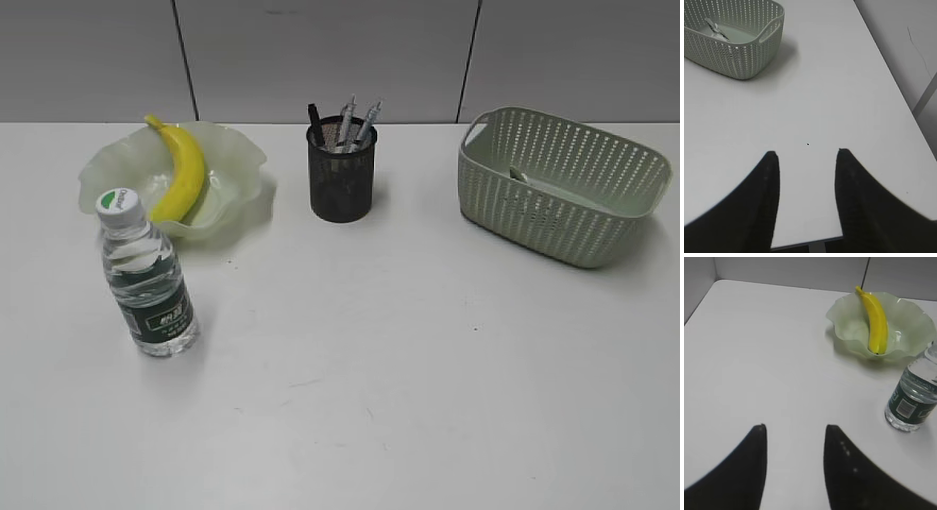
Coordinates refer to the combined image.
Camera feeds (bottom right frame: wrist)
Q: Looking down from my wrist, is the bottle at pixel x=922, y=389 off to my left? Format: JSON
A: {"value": false}
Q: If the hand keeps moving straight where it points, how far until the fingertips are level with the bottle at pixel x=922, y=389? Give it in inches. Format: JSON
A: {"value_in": 8.3}
